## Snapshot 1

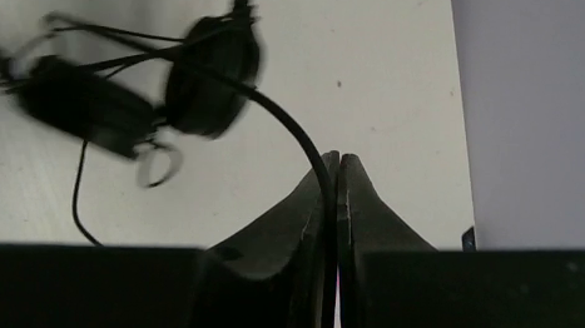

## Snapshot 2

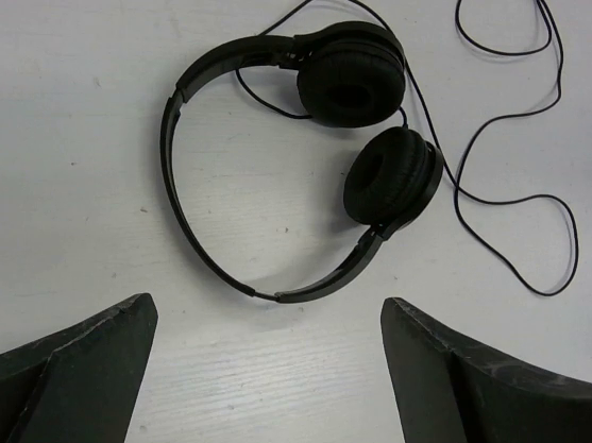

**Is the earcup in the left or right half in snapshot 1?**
left

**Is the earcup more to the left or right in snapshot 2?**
right

